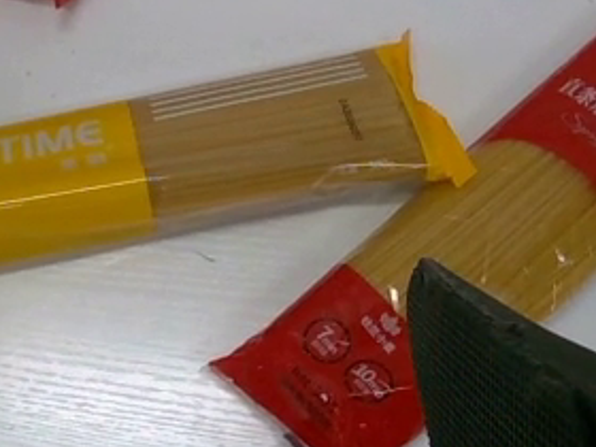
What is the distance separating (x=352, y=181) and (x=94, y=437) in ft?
0.56

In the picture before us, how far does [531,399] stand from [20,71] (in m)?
0.41

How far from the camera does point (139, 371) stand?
0.40 meters

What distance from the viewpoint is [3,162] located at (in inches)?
15.45

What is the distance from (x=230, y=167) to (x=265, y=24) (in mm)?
107

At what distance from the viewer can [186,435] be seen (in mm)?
393

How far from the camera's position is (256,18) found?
0.47m

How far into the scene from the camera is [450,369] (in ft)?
0.40

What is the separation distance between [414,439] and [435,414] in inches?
10.58

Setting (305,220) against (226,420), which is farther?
(305,220)

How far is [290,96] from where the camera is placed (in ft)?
1.39

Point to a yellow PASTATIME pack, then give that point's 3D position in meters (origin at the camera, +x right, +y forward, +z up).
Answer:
[128,158], at (-0.082, 0.395, 0.031)

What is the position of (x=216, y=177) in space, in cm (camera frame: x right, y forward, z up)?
(-4.0, 39.7, 2.2)

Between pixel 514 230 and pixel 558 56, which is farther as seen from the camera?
pixel 558 56

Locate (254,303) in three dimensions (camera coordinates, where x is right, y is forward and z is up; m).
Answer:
(-0.022, 0.415, -0.039)

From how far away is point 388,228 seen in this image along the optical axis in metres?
0.41

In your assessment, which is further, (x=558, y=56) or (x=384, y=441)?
(x=558, y=56)

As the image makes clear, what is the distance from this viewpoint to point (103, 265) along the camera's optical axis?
41.2 cm
